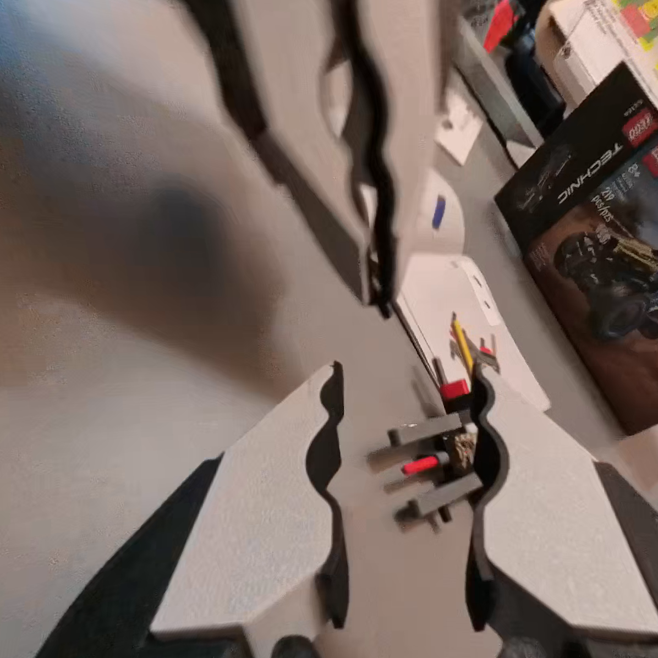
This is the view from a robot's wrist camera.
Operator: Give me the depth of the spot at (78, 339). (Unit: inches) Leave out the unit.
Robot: 6.8
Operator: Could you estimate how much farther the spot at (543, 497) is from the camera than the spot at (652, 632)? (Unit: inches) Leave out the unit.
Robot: 1.0
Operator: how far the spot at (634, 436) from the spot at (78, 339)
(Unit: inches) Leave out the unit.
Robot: 15.6
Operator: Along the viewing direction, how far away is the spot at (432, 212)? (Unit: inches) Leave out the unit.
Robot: 12.6
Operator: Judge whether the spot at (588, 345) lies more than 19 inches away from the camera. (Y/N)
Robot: N.
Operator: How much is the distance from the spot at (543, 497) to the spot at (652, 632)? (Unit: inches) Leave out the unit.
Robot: 1.1
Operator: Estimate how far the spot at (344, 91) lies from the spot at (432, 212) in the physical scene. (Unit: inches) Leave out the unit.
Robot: 4.2
